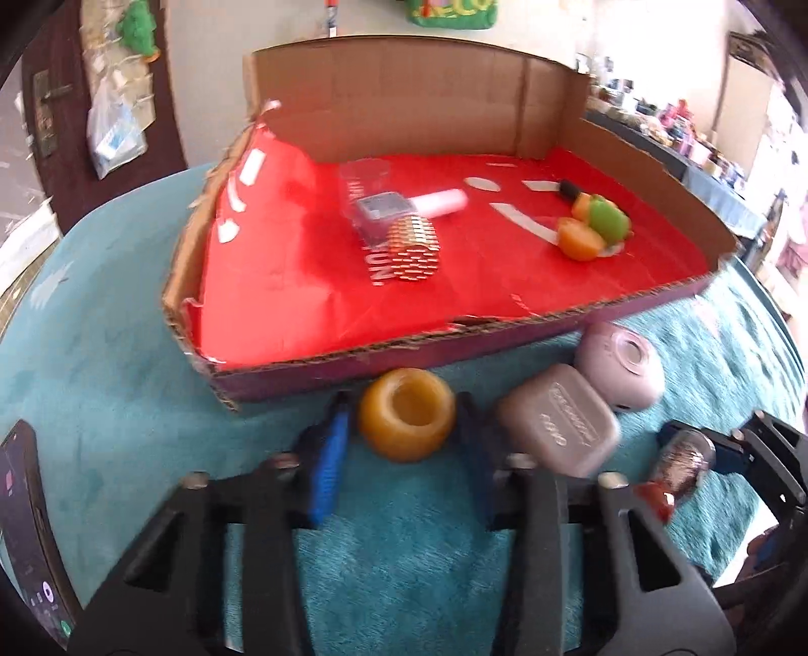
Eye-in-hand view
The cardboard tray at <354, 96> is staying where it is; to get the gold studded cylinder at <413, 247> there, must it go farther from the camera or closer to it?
Farther
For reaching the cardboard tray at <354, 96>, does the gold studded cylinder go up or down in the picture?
Up
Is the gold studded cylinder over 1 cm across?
Yes
